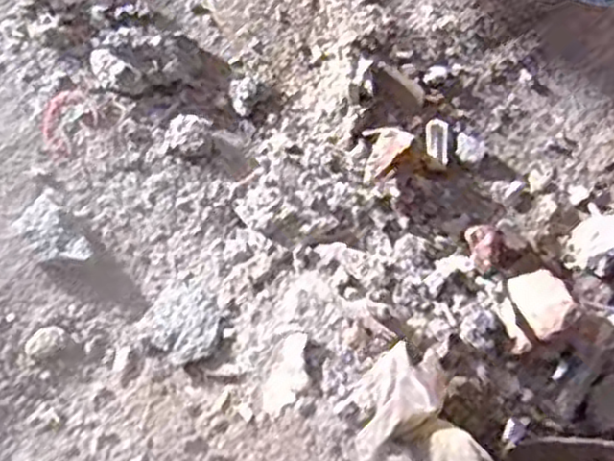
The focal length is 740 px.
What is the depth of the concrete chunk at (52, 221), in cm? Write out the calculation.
Edges: (37, 196), (86, 261)
True size ≈ 5.2 cm
Size in pixels = √((86 - 37)² + (261 - 196)²) = 81 px
Distance = focal length × true size / size in pixels = 740 × 5.2 / 81 = 47.5 cm
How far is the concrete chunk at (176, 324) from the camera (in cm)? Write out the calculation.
Edges: (182, 281), (182, 366)
True size ≈ 5.1 cm
Size in pixels = 366 - 281 = 85 px
Distance = focal length × true size / size in pixels = 740 × 5.1 / 85 = 44.4 cm
